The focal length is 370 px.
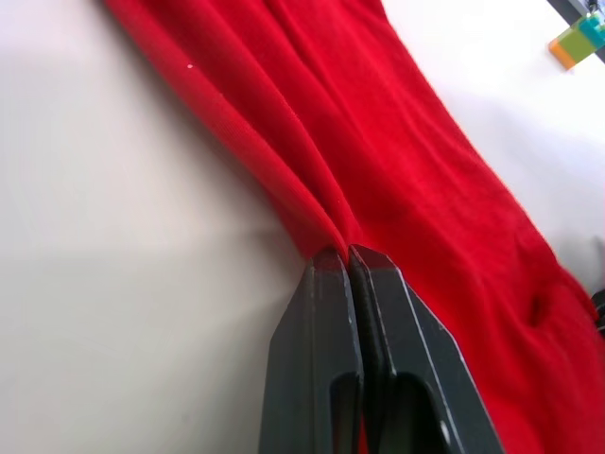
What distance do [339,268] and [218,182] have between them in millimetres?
47

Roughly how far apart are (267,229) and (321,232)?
0.023 metres

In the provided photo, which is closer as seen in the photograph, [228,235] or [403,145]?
[228,235]

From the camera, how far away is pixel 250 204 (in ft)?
0.330

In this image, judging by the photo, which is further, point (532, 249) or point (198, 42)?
point (532, 249)

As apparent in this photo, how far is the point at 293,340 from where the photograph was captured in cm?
6.3

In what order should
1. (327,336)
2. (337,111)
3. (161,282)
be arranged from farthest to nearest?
(337,111), (161,282), (327,336)

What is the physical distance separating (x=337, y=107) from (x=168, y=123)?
0.190ft

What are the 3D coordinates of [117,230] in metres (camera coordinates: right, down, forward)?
(-0.043, 0.001, 0.085)

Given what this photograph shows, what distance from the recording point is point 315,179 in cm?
9.9

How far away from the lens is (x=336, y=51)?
0.503 feet

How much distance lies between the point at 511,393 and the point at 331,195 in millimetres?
82

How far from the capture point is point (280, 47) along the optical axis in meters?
0.126

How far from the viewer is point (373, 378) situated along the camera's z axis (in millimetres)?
60

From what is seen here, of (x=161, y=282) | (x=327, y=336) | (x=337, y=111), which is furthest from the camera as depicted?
(x=337, y=111)

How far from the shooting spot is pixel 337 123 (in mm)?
125

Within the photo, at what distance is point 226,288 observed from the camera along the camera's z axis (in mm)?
91

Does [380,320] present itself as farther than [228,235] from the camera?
No

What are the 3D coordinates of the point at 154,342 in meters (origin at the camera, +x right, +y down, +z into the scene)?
(-0.031, 0.025, 0.078)

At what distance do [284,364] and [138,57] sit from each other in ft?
0.322

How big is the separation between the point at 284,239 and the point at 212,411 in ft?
0.147

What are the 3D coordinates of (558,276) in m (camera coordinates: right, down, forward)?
(0.111, 0.022, 0.160)

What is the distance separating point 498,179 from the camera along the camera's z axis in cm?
17.5
